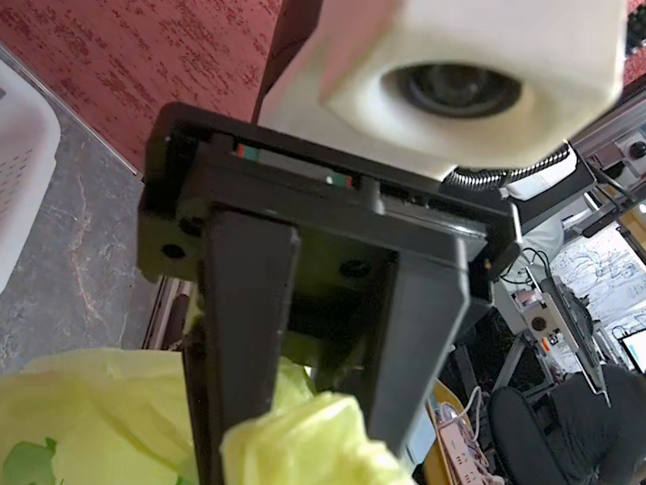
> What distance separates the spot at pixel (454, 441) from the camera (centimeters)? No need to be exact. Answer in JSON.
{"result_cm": 123}
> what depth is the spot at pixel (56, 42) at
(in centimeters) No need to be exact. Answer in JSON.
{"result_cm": 69}
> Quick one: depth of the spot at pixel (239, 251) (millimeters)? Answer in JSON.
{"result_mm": 120}
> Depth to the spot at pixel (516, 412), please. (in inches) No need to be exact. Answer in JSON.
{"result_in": 59}
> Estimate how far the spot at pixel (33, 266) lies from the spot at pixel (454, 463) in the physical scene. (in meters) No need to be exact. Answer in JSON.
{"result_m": 0.98}
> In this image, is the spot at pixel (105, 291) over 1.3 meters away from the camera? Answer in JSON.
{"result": false}
